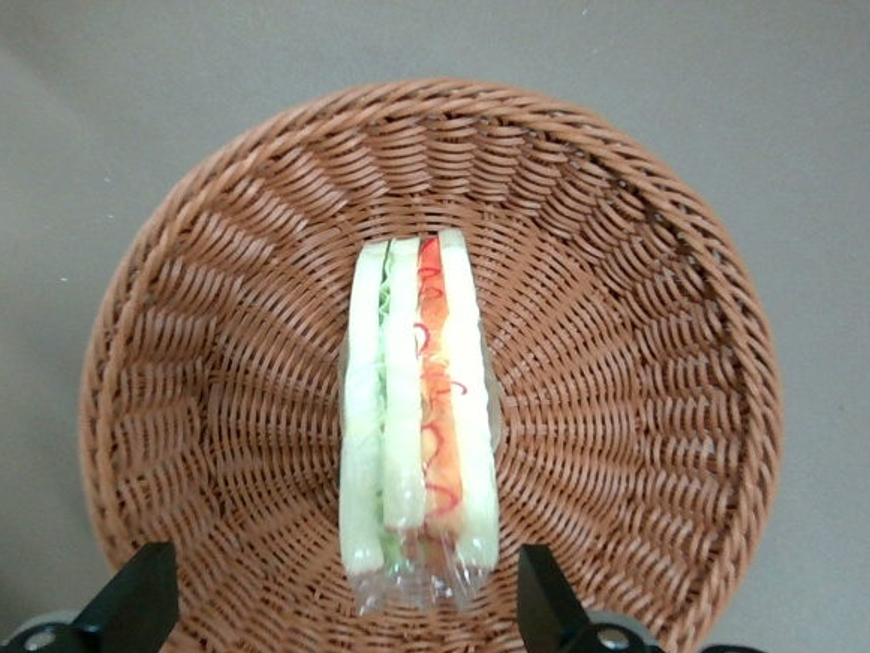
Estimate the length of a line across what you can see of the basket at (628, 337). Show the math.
Physical size ≈ 29.0 cm
Edge pixels: (81, 398), (779, 398)
Apparent size = 779 − 81 = 698 px
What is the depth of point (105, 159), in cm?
28.0
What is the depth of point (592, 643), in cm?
10.3
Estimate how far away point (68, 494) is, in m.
0.29
